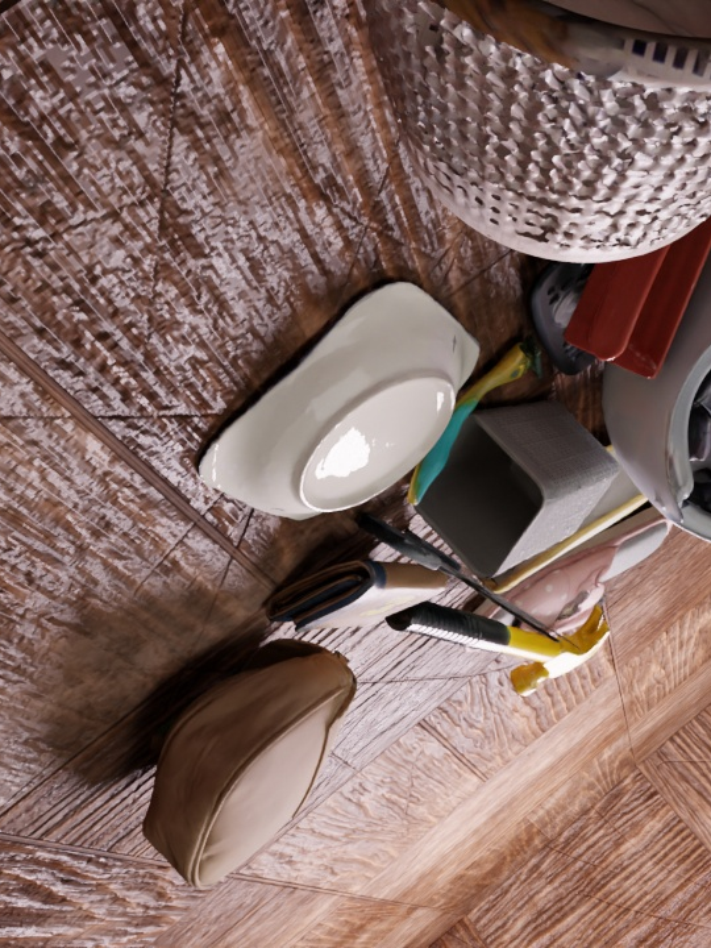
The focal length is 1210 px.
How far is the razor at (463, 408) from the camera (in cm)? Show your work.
Edge pixels: (539, 349), (406, 492)
Physical span parallel to the image plane ≈ 12.6 cm
Span in the image = √((539 − 406)² + (492 − 349)²) = 195 px
Distance from the camera = focal length × physical span ÷ span in the image = 1210 × 12.6 ÷ 195 = 78.2 cm
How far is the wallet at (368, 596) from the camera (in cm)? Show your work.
Edge pixels: (265, 603), (447, 587)
Physical span parallel to the image plane ≈ 13.0 cm
Span in the image = √((447 − 265)² + (603 − 587)²) = 183 px
Distance from the camera = focal length × physical span ÷ span in the image = 1210 × 13.0 ÷ 183 = 86.0 cm
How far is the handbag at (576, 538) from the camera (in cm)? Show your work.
Edge pixels: (490, 589), (645, 497)
Physical span parallel to the image plane ≈ 15.5 cm
Span in the image = √((645 − 490)² + (589 − 497)²) = 180 px
Distance from the camera = focal length × physical span ÷ span in the image = 1210 × 15.5 ÷ 180 = 104.2 cm
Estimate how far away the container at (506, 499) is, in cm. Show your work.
Edge pixels: (448, 547), (576, 419)
Physical span parallel to the image plane ≈ 12.9 cm
Span in the image = √((576 − 448)² + (547 − 419)²) = 181 px
Distance from the camera = focal length × physical span ÷ span in the image = 1210 × 12.9 ÷ 181 = 86.2 cm
